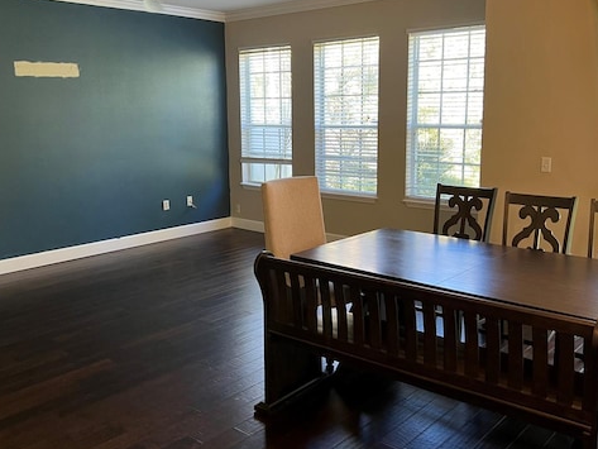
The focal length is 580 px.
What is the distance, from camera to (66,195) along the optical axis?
225 inches

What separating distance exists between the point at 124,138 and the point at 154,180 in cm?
60

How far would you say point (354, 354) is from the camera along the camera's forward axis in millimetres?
2468

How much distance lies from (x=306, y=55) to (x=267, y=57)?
0.62 meters

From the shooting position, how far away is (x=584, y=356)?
1820 mm

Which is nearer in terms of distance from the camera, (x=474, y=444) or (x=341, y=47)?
(x=474, y=444)

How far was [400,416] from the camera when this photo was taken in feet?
9.34

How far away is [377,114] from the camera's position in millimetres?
5760

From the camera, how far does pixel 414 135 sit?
5554 millimetres

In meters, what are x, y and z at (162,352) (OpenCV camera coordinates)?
(-0.85, 0.79, 3.62)

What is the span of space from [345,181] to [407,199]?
817mm

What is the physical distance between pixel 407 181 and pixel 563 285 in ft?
10.7

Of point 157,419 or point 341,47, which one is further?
point 341,47

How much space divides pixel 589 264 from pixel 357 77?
360 centimetres

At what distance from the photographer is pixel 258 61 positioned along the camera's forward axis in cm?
674

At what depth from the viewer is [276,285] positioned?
269cm

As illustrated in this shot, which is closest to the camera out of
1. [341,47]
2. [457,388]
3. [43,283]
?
[457,388]

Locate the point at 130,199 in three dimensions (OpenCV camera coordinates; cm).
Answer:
(-184, -28, 628)

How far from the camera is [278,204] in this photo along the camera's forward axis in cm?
340

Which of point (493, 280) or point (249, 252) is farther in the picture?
point (249, 252)

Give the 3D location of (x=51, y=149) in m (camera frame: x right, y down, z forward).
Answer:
(-2.40, -0.72, 5.56)

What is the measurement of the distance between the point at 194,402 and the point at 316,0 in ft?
14.6

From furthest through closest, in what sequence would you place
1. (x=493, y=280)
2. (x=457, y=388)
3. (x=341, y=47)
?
(x=341, y=47)
(x=493, y=280)
(x=457, y=388)
